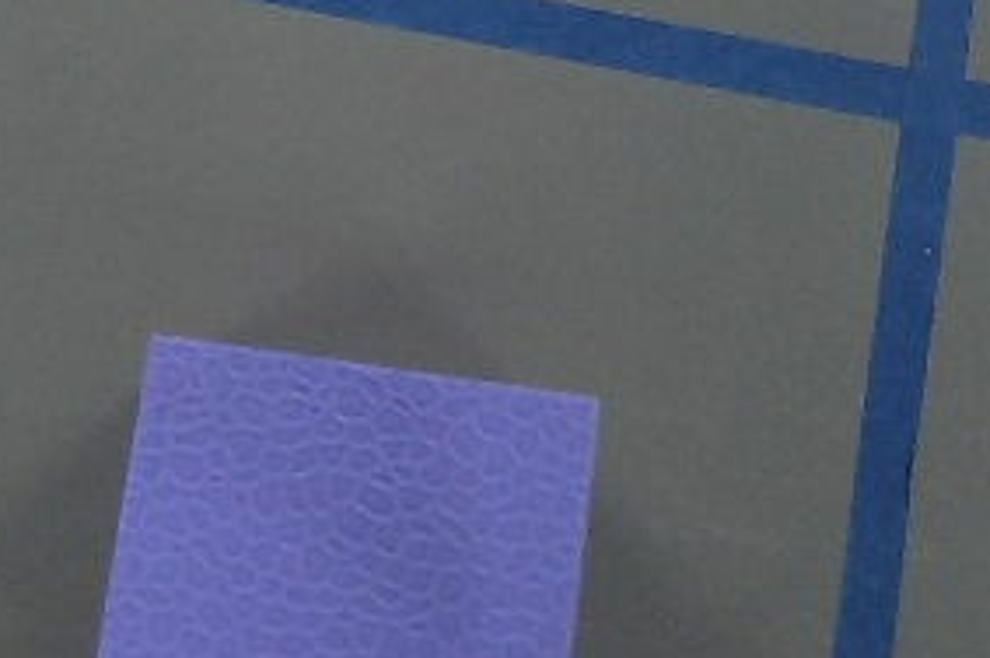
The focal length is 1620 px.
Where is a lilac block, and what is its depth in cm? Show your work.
Location: (348, 568)
Opposite edges: (114, 569), (571, 634)
Span in pixels = sqrt((571 - 114)^2 + (634 - 569)^2) = 462 px
True span: about 5.9 cm
Depth = focal length * true span / span in pixels = 1620 * 5.9 / 462 = 20.7 cm
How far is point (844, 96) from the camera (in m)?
0.285
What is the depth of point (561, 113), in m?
0.283
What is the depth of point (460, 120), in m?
0.282
